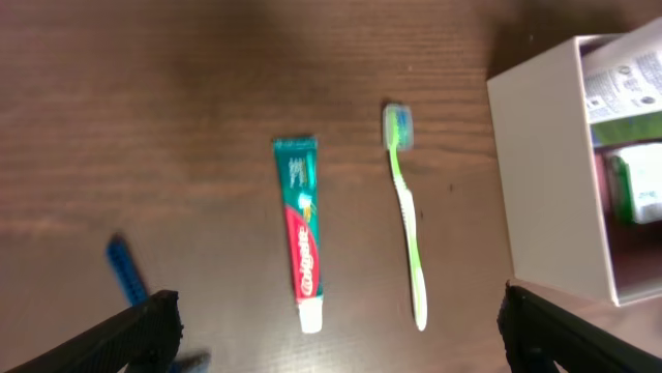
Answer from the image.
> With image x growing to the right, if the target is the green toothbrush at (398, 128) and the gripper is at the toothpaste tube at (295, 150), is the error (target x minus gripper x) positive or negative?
positive
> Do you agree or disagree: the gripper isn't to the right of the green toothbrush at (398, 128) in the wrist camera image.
agree
